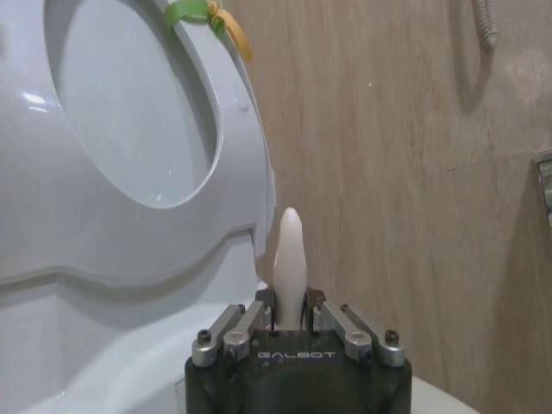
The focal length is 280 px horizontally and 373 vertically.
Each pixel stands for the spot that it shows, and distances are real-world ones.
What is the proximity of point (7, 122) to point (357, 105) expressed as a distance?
0.63m

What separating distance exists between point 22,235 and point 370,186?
0.62 meters

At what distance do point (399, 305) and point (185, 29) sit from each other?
0.61 m

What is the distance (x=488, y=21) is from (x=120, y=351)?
699 mm

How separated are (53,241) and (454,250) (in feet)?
2.14

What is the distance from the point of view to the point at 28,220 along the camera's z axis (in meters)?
0.25

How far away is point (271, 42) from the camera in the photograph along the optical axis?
2.744 ft

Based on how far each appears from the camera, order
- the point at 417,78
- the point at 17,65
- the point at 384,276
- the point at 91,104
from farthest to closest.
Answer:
the point at 384,276, the point at 417,78, the point at 91,104, the point at 17,65

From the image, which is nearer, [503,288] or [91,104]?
[91,104]

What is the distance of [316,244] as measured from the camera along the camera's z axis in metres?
0.77

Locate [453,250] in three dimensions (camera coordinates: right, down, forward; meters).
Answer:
(0.362, 0.065, 0.570)

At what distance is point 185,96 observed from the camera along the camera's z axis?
0.45 metres

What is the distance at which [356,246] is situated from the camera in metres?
0.70

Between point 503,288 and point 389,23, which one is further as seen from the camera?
point 389,23

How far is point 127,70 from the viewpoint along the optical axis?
40.0 cm

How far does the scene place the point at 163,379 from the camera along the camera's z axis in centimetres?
29.6

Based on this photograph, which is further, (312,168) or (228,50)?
(312,168)

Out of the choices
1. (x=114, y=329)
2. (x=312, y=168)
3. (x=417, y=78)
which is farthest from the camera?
(x=312, y=168)

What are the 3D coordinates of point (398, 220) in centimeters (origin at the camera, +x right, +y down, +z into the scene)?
(27.6, 2.0, 63.4)

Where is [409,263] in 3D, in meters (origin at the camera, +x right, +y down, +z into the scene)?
(0.296, 0.092, 0.624)

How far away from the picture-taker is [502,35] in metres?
0.50

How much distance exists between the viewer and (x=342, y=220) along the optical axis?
0.72 m

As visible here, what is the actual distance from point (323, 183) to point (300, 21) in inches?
13.53
